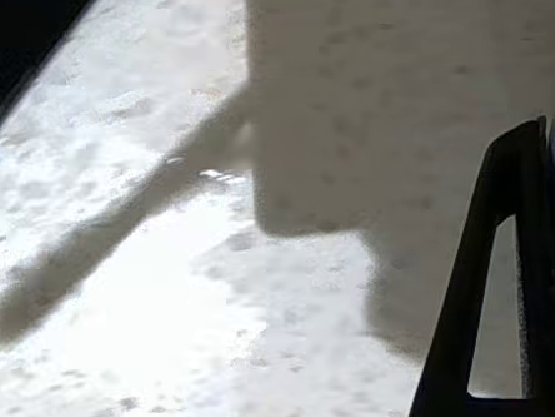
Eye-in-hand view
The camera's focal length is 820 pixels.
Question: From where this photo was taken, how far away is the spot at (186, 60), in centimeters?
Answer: 17.3

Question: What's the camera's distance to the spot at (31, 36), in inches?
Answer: 6.6

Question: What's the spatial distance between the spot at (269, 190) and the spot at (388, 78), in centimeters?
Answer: 3.5

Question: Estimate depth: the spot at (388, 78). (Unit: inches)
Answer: 6.8

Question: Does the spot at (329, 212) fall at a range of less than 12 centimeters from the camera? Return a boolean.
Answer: false

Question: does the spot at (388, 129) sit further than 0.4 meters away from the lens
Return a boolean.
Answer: false

